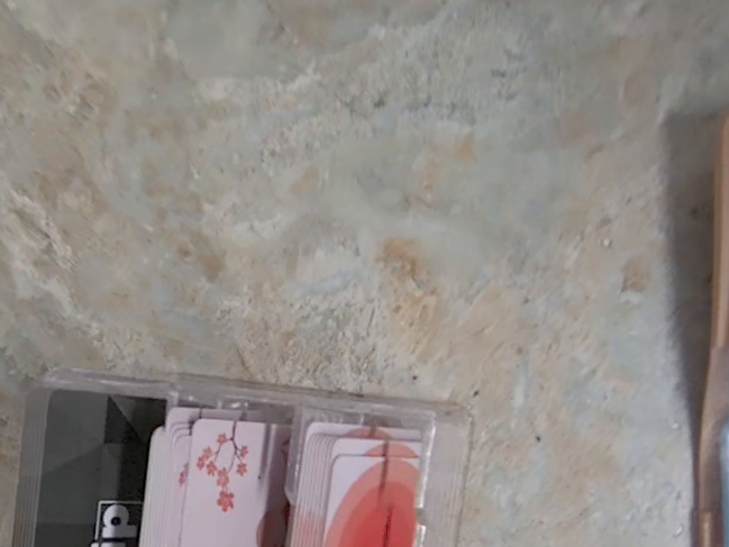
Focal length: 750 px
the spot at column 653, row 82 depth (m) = 0.264
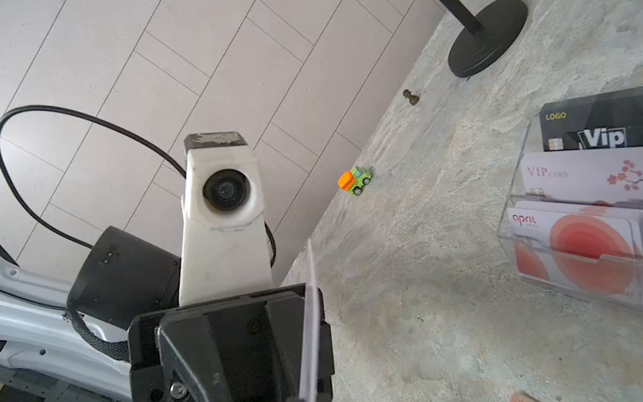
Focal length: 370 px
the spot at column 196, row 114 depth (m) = 0.700
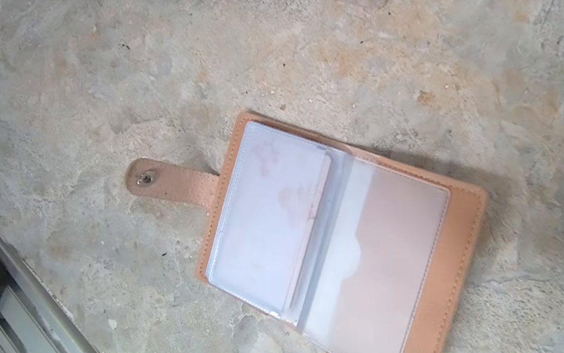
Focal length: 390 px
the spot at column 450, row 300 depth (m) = 0.172
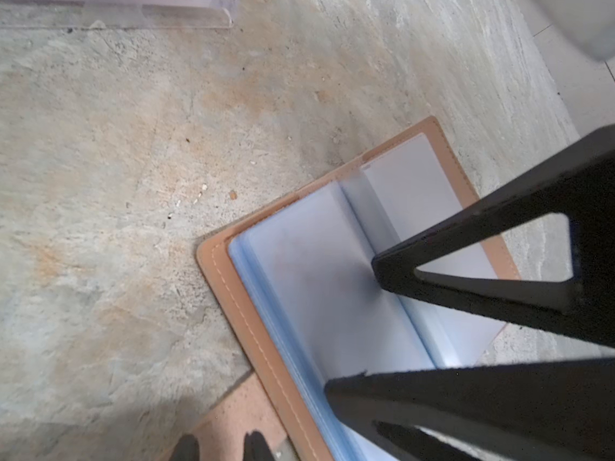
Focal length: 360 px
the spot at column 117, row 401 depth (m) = 0.082
